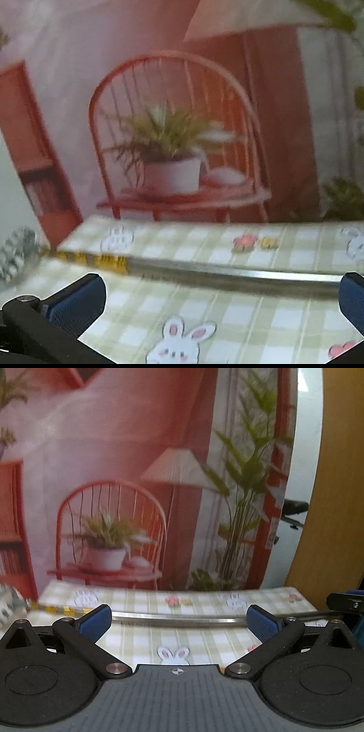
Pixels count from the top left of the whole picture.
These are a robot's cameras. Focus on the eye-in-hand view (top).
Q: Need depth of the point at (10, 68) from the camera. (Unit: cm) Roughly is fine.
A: It's about 86 cm away.
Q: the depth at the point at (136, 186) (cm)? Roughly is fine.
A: About 90 cm from the camera.
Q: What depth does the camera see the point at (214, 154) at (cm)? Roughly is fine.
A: Its depth is about 79 cm.
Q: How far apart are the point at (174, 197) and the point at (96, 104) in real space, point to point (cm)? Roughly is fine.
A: Estimated: 29 cm.
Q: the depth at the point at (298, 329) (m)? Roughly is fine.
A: Its depth is about 0.39 m.
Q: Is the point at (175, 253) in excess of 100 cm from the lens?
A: No.
